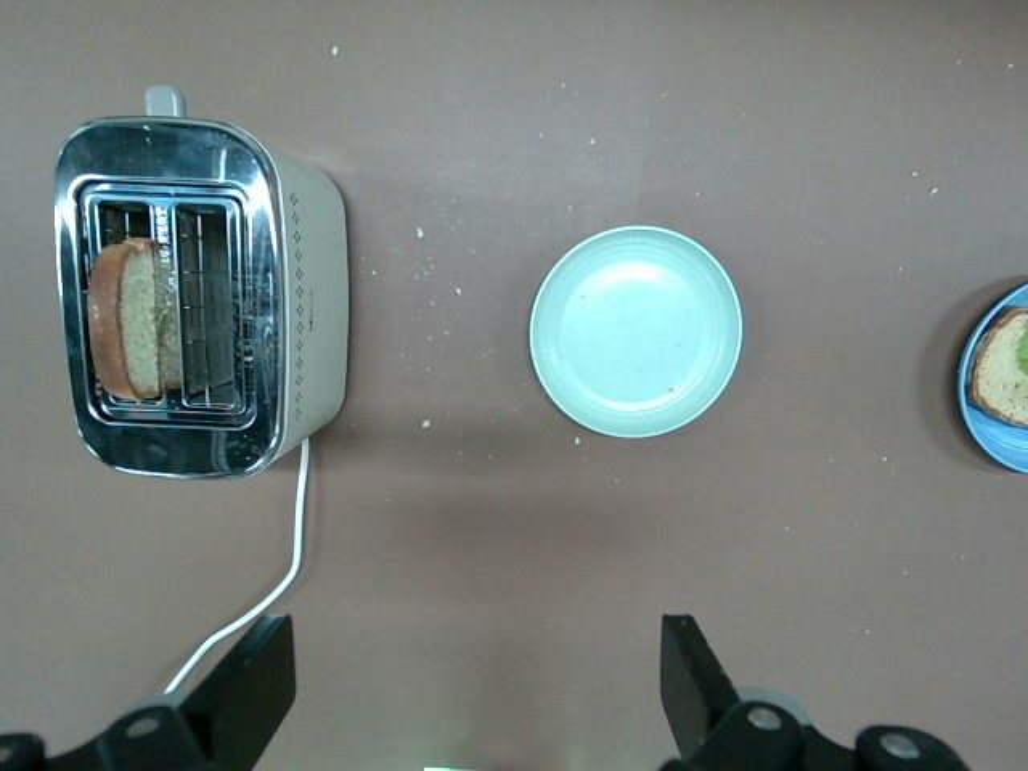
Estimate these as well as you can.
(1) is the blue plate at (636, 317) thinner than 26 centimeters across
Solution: Yes
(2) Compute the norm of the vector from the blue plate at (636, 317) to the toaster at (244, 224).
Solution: ~35.1 centimeters
